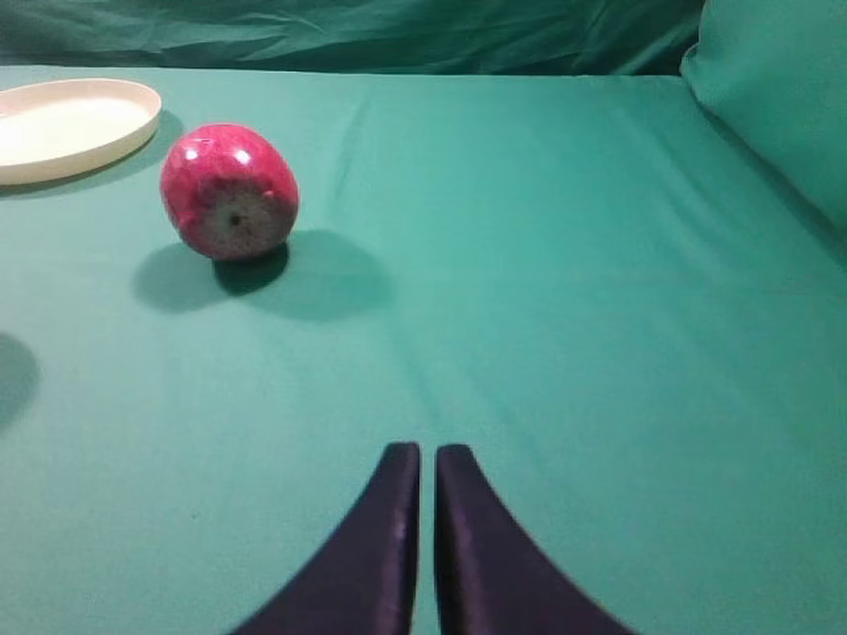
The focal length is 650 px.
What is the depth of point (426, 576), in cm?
25.1
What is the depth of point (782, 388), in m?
0.318
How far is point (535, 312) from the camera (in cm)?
36.8
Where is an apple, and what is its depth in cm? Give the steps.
Position in the image: (229, 191)
Endpoints: (197, 128), (261, 254)
Span in pixels = √((261 - 197)² + (254 - 128)²) = 141 px
Real span ≈ 8.0 cm
Depth = focal length × real span / span in pixels = 650 × 8.0 / 141 = 36.9 cm
